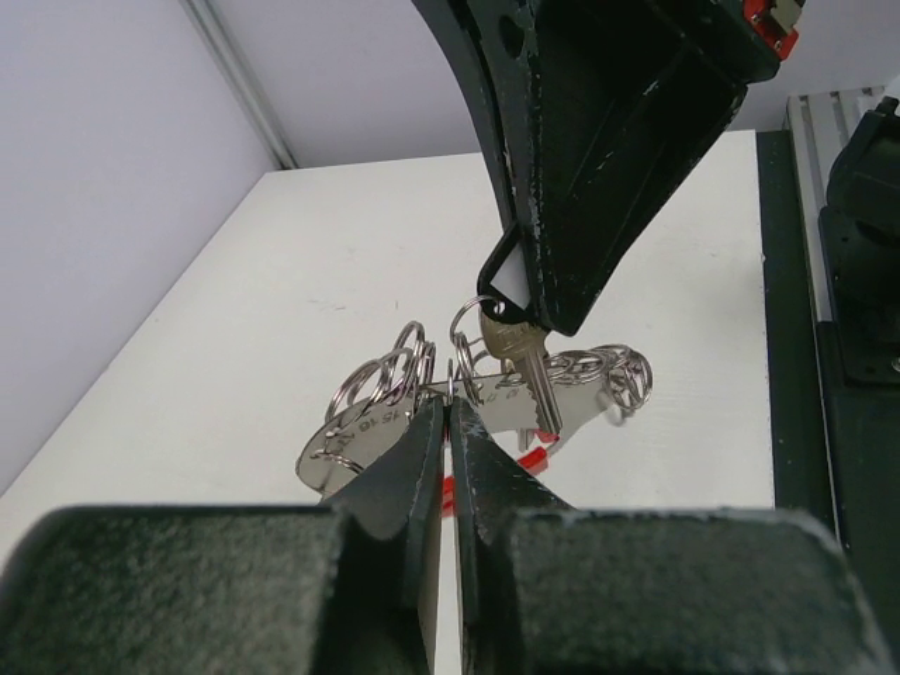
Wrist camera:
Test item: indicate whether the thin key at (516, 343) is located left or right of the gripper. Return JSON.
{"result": "right"}
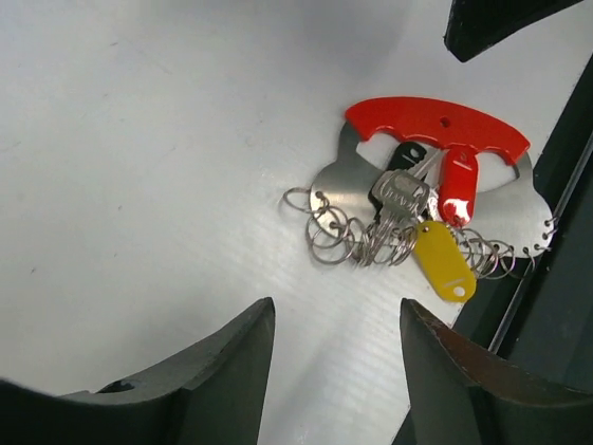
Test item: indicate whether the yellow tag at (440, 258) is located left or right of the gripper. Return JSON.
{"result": "right"}
